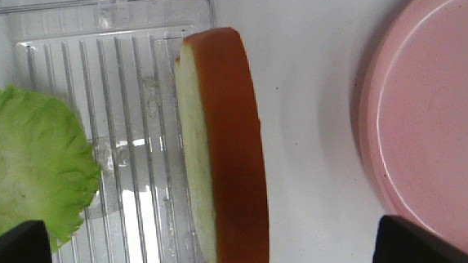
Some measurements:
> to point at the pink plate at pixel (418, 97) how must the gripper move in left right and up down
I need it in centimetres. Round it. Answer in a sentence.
It needs 14 cm right and 0 cm up.
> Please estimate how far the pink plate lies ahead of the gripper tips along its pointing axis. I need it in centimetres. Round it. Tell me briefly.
Roughly 16 cm.
